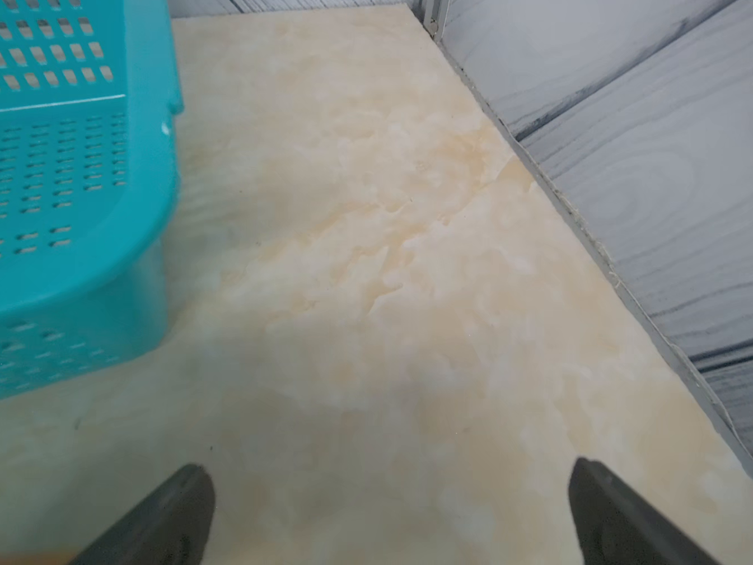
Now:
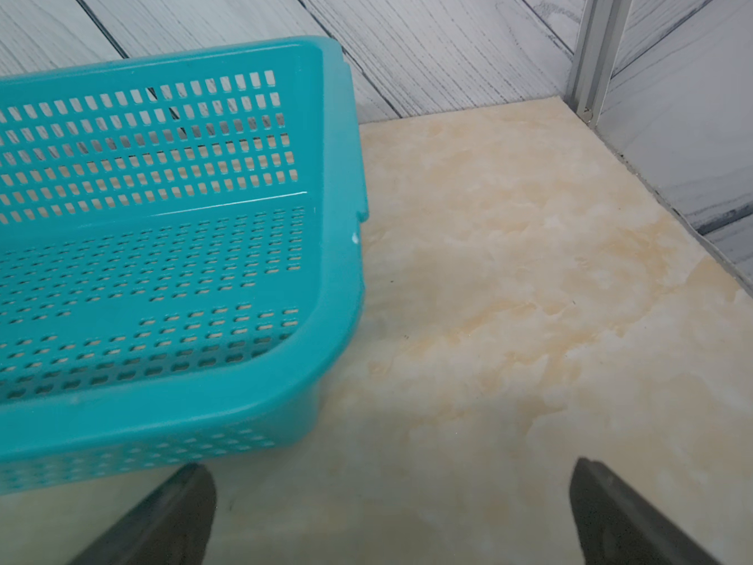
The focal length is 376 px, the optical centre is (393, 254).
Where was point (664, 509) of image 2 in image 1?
[468, 347]
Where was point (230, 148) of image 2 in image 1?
[3, 32]
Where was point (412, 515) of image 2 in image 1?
[270, 392]
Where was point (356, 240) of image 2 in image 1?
[167, 131]
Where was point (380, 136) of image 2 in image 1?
[218, 33]
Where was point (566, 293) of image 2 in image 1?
[405, 192]
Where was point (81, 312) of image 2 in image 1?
out of view
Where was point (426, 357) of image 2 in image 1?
[279, 259]
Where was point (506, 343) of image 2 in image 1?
[353, 239]
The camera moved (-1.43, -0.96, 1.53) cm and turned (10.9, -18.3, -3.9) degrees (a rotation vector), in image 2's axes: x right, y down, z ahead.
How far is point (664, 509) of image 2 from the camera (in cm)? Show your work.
Same point in image 1: (468, 347)
Lens distortion: small, but non-square pixels can throw off triangulation
Estimated depth ≈ 15.0 cm
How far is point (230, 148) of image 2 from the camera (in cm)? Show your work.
Same point in image 1: (3, 32)
Lens distortion: small, but non-square pixels can throw off triangulation
Estimated depth ≈ 29.3 cm
